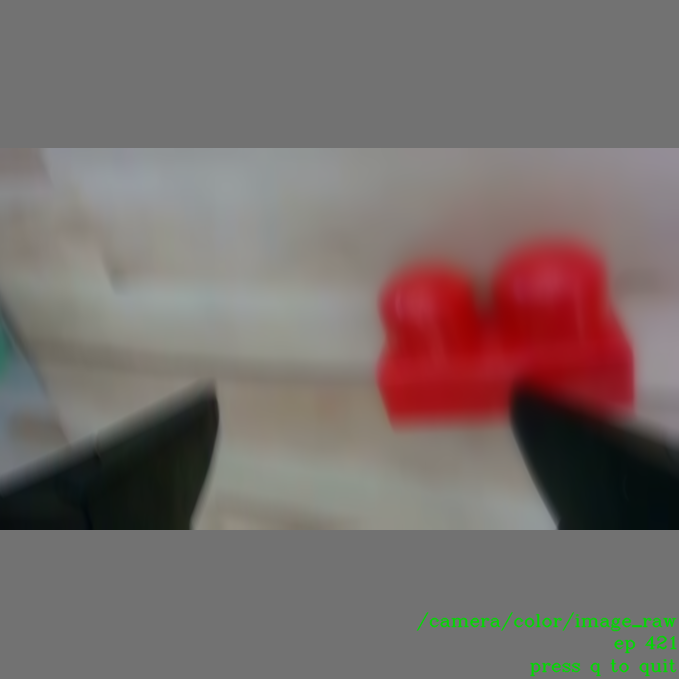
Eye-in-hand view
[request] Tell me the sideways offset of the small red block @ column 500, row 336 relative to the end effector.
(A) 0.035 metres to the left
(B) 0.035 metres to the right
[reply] B
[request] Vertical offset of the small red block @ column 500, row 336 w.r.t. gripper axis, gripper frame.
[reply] 0.016 metres up
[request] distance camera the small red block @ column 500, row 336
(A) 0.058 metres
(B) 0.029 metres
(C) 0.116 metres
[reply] C
